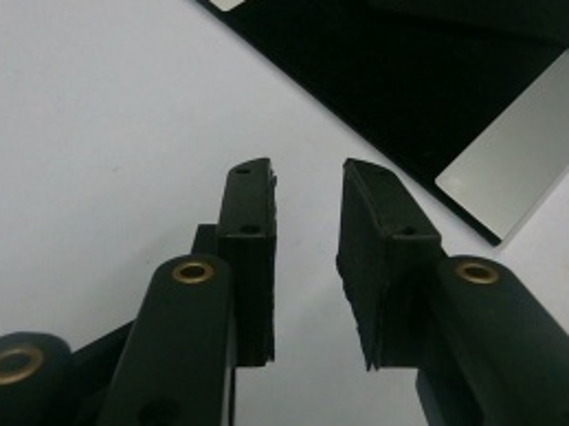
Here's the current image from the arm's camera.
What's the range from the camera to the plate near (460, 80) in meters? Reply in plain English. Roughly 0.187 metres.
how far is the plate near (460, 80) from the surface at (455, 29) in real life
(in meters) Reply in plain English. Close to 0.028 metres.
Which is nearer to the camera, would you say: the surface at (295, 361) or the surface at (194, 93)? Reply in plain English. It's the surface at (295, 361).
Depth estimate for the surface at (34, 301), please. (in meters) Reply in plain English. Somewhere near 0.132 metres.
